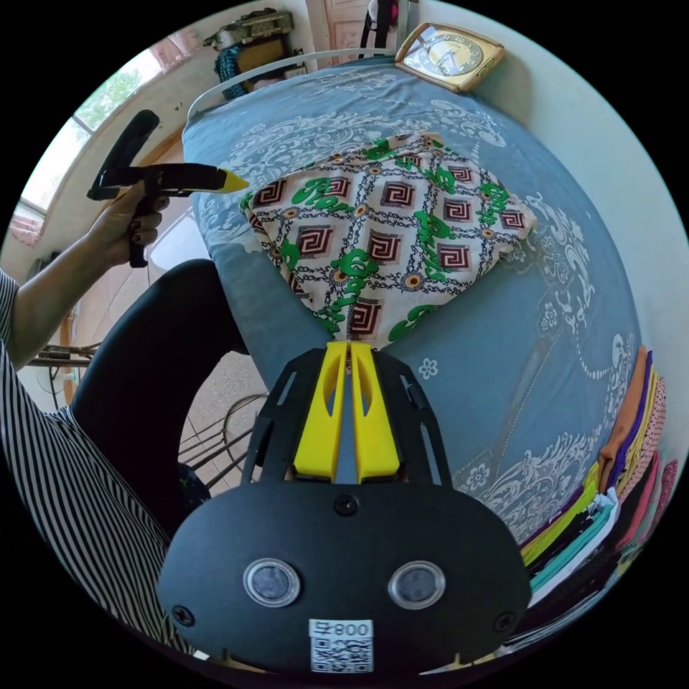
far object the surface at <213, 316> vs the surface at <341, 203>: The surface at <213, 316>.
the surface at <446, 222> camera distance: 25.7 centimetres.
the surface at <288, 284> depth (from camera): 27.0 centimetres.
the surface at <458, 451> camera depth: 24.3 centimetres.
